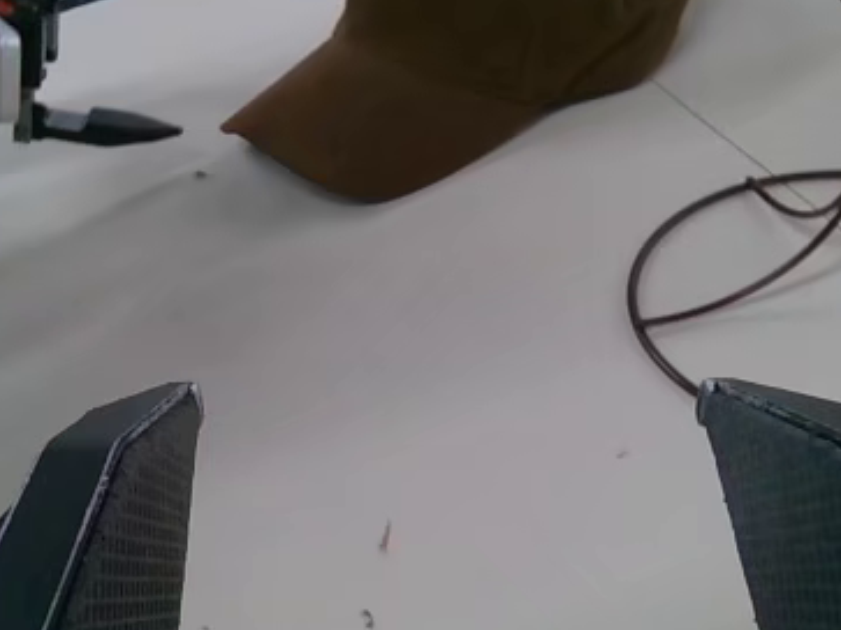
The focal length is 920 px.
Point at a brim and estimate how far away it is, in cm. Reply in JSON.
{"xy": [355, 121], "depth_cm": 46.9}
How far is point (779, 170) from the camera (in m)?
0.40
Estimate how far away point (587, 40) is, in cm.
45.2
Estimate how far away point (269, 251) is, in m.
0.45
